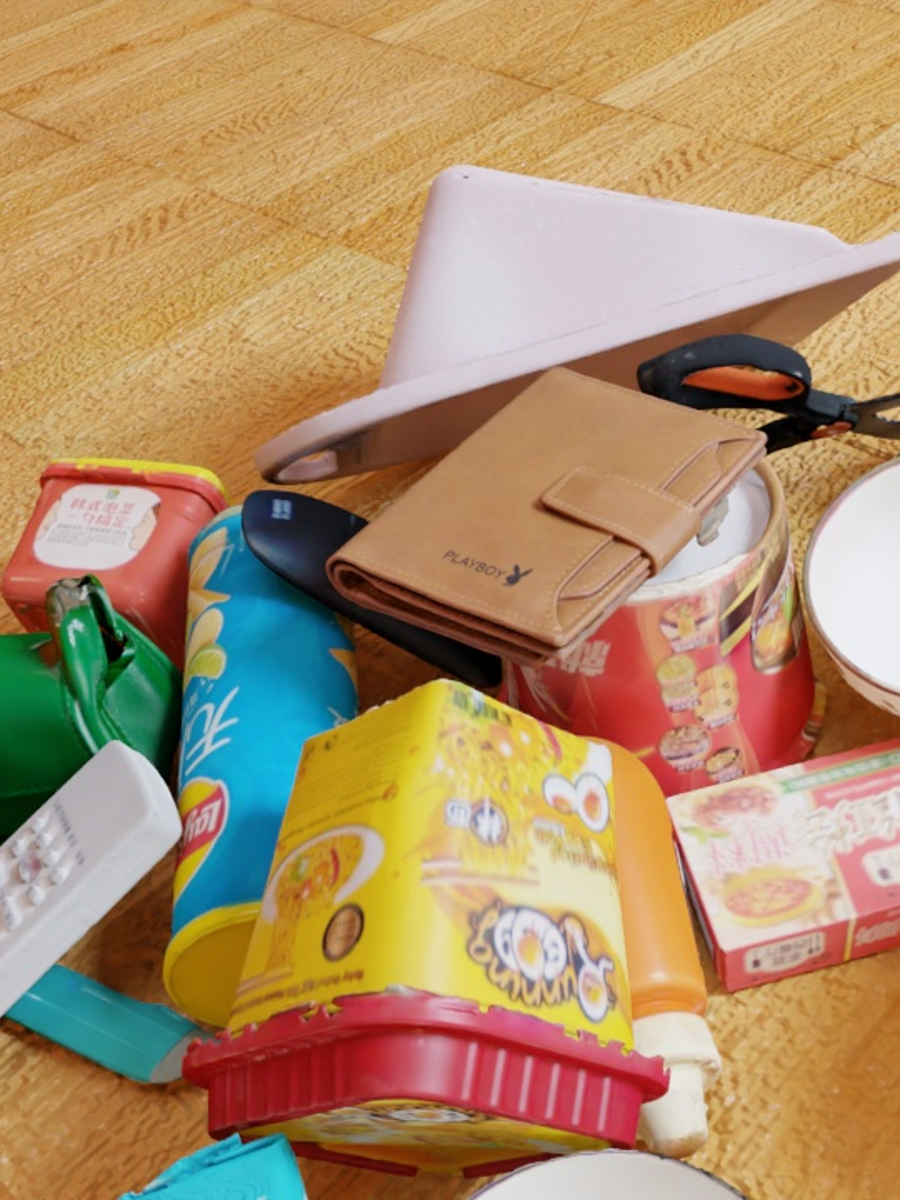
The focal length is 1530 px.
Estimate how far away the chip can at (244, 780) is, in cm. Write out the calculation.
Opposite edges: (251, 496), (218, 1027)
Actual size across the view ~ 20.3 cm
Size in pixels = sqrt((251 - 218)**2 + (1027 - 496)**2) = 532 px
Depth = focal length * actual size / size in pixels = 1530 * 20.3 / 532 = 58.4 cm
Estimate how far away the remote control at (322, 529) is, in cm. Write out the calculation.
Opposite edges: (242, 504), (501, 660)
Actual size across the view ~ 12.3 cm
Size in pixels = sqrt((501 - 242)**2 + (660 - 504)**2) = 302 px
Depth = focal length * actual size / size in pixels = 1530 * 12.3 / 302 = 62.3 cm
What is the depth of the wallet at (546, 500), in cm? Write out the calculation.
Opposite edges: (328, 574), (764, 444)
Actual size across the view ~ 16.2 cm
Size in pixels = sqrt((764 - 328)**2 + (574 - 444)**2) = 455 px
Depth = focal length * actual size / size in pixels = 1530 * 16.2 / 455 = 54.5 cm
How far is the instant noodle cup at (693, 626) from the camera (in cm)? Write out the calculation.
Opposite edges: (504, 701), (780, 480)
Actual size across the view ~ 14.0 cm
Size in pixels = sqrt((780 - 504)**2 + (701 - 480)**2) = 354 px
Depth = focal length * actual size / size in pixels = 1530 * 14.0 / 354 = 60.5 cm
